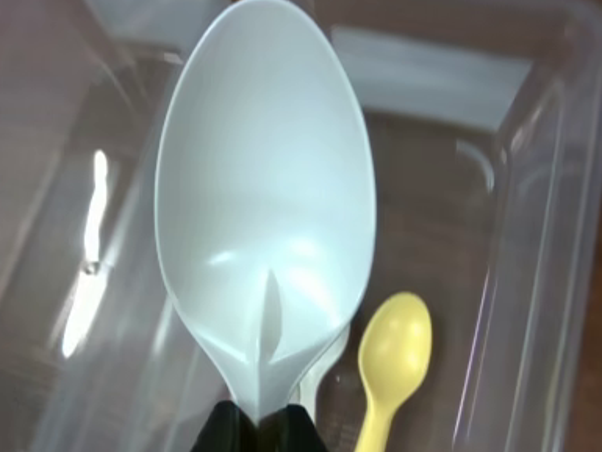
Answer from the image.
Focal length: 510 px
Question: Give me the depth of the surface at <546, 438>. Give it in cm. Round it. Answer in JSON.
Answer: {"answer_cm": 25}

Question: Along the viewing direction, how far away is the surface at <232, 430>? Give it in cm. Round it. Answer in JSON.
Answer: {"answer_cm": 8}

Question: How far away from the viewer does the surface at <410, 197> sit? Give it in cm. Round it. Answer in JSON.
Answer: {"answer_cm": 29}

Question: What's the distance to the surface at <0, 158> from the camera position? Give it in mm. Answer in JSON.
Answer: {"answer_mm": 326}

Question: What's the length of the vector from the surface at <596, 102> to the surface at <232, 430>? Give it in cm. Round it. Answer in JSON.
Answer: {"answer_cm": 30}

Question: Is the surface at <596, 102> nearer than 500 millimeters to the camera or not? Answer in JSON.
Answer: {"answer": true}

